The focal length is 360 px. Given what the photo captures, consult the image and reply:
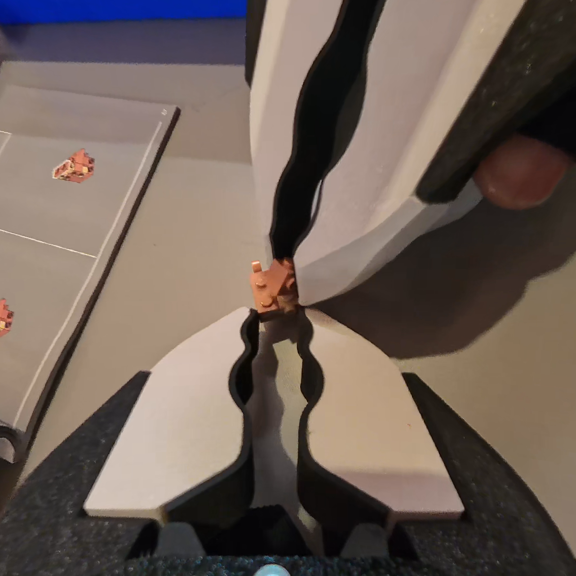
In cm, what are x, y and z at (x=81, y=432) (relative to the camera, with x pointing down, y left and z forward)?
(3.1, 4.4, 7.1)

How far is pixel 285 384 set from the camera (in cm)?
14.6

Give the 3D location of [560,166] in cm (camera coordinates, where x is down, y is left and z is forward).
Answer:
(-2.4, -5.6, 8.2)

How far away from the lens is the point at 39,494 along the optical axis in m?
0.06

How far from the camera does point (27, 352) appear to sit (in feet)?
0.55

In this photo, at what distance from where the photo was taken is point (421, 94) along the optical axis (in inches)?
3.06

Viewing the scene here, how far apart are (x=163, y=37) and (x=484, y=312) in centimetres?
23.7

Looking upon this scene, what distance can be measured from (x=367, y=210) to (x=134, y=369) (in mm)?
127

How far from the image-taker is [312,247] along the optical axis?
10.4 centimetres

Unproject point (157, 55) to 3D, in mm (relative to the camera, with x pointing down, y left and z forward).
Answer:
(-132, 78, 235)

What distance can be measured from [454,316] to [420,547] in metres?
0.11

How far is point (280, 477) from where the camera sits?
13.2 cm

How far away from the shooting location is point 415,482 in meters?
0.06

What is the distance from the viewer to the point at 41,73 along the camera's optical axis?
0.816 ft

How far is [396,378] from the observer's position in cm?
9.0
